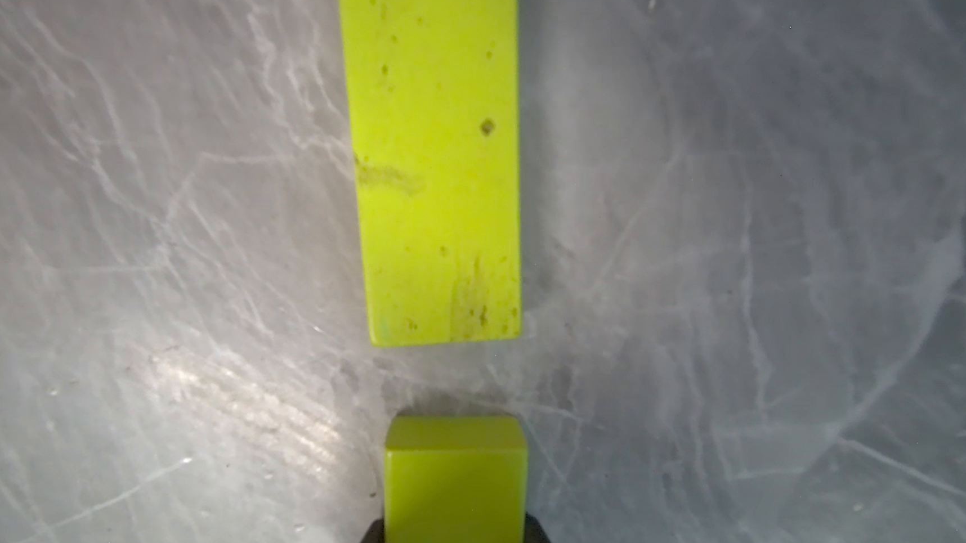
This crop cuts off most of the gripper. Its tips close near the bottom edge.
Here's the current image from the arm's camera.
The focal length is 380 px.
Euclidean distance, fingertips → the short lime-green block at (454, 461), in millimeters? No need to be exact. 28
